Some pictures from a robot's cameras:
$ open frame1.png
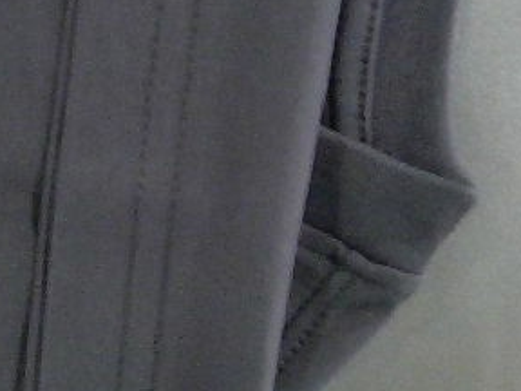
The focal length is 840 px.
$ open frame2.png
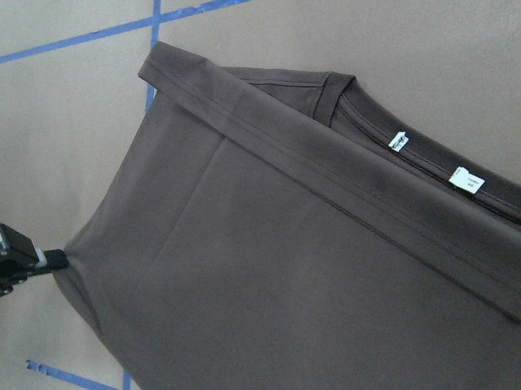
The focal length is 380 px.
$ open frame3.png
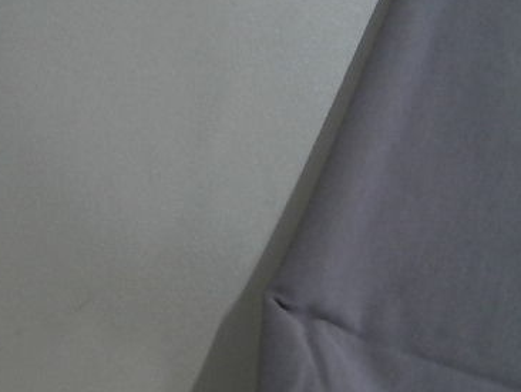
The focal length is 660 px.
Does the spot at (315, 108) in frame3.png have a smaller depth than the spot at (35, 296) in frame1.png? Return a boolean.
False
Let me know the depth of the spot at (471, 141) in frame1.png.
16.4 cm.
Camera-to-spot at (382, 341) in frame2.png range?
27.6 cm.
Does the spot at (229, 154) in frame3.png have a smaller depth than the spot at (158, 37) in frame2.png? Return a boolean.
True
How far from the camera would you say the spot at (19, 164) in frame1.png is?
14.3 cm.
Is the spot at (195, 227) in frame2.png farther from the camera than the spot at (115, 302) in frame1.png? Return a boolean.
True
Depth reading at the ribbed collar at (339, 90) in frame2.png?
30.8 cm.
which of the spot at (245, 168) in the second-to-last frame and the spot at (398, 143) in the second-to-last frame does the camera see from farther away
The spot at (245, 168) in the second-to-last frame.
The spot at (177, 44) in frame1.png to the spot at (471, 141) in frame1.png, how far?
5.9 cm.
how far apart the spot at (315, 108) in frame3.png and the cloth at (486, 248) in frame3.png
7.2 cm.
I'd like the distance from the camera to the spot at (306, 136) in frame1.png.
15.1 cm.
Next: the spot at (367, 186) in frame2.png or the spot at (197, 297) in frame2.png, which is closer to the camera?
The spot at (367, 186) in frame2.png.
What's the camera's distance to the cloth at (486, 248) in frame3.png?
21.7 cm.
